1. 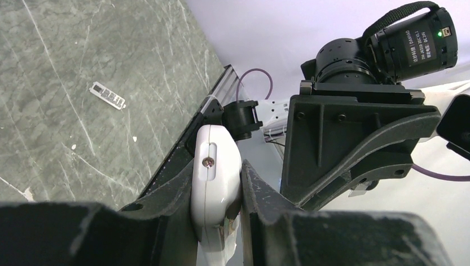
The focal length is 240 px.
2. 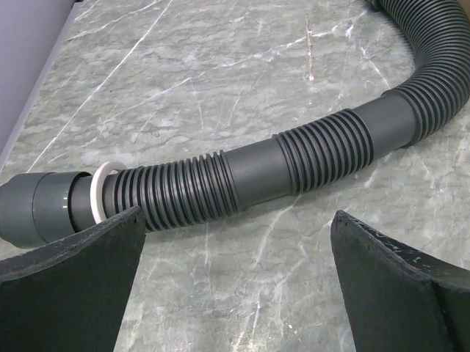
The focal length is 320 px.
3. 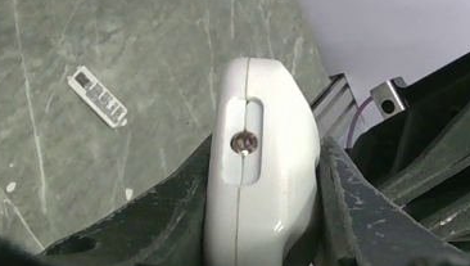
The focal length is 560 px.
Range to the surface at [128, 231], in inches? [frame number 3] 3.4 in.
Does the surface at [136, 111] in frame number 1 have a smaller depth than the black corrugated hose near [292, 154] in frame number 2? No.
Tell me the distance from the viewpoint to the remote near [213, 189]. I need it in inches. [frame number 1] 3.9 in.
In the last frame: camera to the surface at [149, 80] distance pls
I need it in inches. 21.3 in.
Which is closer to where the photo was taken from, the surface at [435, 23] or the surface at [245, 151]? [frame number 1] The surface at [435, 23].
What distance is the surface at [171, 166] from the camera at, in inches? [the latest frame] 21.5 in.
